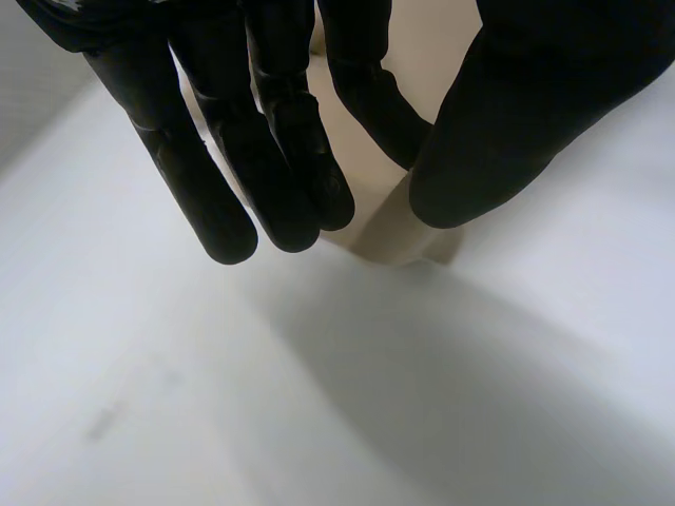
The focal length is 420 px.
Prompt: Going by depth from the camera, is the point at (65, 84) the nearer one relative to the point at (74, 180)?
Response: No

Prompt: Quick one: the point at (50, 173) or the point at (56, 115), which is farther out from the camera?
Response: The point at (56, 115)

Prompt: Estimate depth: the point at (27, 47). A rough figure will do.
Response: 58 cm

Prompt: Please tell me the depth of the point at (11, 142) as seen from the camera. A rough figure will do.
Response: 61 cm

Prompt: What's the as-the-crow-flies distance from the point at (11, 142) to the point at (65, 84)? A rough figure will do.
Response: 12 cm

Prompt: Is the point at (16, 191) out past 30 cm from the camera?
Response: Yes

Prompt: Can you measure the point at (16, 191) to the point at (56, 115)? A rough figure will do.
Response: 15 cm

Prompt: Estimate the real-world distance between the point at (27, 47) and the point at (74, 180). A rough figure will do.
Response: 25 cm

